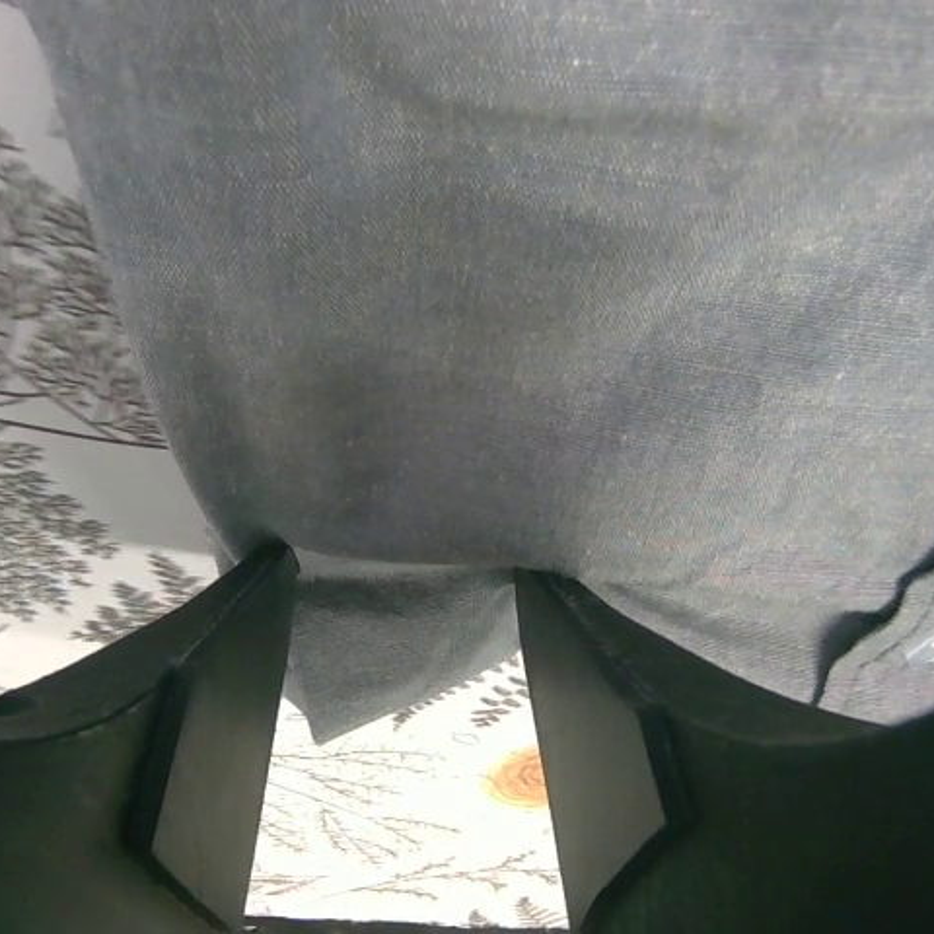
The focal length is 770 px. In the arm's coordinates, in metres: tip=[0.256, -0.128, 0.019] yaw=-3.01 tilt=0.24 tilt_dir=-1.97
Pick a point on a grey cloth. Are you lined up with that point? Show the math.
Grey cloth: pixel (646, 300)
Spot straight below the gripper: (401, 566)
Gap right in the image ≈ 0.037 m
Gap up in the image ≈ 0.055 m
Image right, in the arm's axes = (cos(yaw), sin(yaw)) = (cos(-3.01), sin(-3.01)) = (-0.991, -0.131)
Image up, in the arm's axes = (-sin(yaw), cos(yaw)) = (0.131, -0.991)
Move = gap right × image right + gap up × image up = 0.037 × (-0.991, -0.131) + 0.055 × (0.131, -0.991) = (-0.029, -0.059) m
Target = tip + move = (0.256, -0.128) + (-0.029, -0.059) = (0.227, -0.187) m
Length of the move = √((-0.029)² + (-0.059)²) = 0.066 m
Lined up (within 0.02 m)? 0.066 ≥ 0.02, so no
